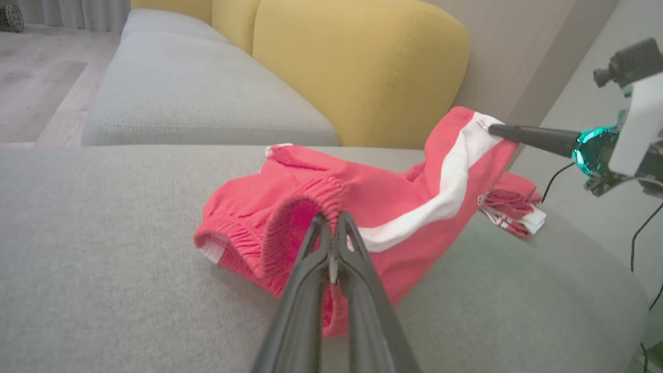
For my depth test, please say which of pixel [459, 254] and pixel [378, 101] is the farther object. pixel [378, 101]
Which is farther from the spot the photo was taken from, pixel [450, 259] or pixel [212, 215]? pixel [450, 259]
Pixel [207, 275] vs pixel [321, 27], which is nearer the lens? pixel [207, 275]
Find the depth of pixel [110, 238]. 0.200 metres
